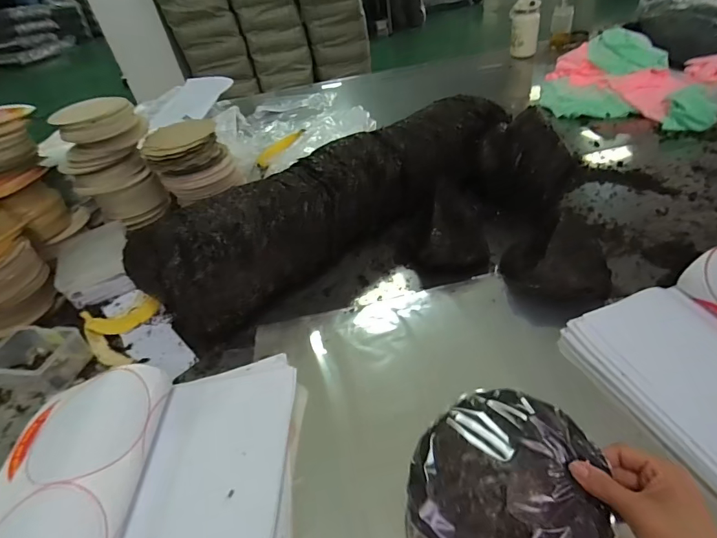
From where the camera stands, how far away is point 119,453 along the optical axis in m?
0.503

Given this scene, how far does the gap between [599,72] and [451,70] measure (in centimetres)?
51.2

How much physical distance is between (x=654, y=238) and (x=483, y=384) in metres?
0.449

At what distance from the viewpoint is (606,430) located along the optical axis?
499 mm

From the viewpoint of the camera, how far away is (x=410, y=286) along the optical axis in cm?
71.4

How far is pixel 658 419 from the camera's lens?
18.44 inches

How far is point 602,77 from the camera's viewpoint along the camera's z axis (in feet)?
3.782

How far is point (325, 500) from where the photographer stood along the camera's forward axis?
18.40 inches

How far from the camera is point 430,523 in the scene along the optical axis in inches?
14.79

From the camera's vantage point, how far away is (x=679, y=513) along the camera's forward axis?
32.2 cm

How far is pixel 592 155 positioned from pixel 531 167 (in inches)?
13.10

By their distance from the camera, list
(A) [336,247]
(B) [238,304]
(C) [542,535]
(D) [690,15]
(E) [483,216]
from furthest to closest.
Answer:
(D) [690,15] > (E) [483,216] > (A) [336,247] > (B) [238,304] > (C) [542,535]

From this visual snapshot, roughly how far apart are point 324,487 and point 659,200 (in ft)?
2.693

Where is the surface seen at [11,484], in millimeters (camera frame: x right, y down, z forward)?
(-395, 245, 487)

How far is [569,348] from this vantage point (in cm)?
56.2

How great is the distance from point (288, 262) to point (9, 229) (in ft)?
1.665

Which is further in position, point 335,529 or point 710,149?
point 710,149

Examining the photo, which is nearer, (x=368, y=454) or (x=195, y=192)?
(x=368, y=454)

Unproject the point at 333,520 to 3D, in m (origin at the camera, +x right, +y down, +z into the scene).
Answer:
(-0.026, 0.269, 0.450)

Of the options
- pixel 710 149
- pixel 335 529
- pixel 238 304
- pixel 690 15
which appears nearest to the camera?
pixel 335 529

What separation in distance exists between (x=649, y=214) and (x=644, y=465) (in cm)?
59.6

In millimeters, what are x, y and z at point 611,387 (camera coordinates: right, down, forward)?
(316, 147, 509)
